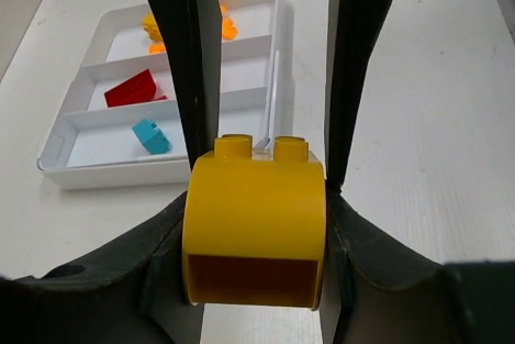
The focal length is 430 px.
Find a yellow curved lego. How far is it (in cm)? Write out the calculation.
Position in the image: (255, 214)
Edges: (184, 216), (325, 224)
Size in pixels = sqrt((325 - 184)^2 + (224 - 216)^2) = 141 px
Physical size ≈ 3.1 cm
Depth = focal length * physical size / size in pixels = 430 * 3.1 / 141 = 9.5 cm
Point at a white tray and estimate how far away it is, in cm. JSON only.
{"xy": [91, 151], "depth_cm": 50.8}
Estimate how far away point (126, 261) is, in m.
0.080
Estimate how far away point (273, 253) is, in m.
0.093
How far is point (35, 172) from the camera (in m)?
0.518
